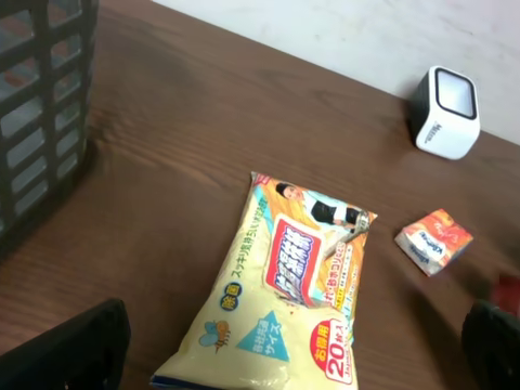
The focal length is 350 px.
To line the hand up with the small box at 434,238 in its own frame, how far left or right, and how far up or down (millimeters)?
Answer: right by 146 millimeters and down by 129 millimeters
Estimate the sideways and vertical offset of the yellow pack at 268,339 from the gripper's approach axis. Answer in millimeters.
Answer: left by 15 millimeters and down by 100 millimeters
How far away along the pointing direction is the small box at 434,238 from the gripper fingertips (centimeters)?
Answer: roughly 23.8 centimeters
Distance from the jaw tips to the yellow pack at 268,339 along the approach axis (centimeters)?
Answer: roughly 8.2 centimeters
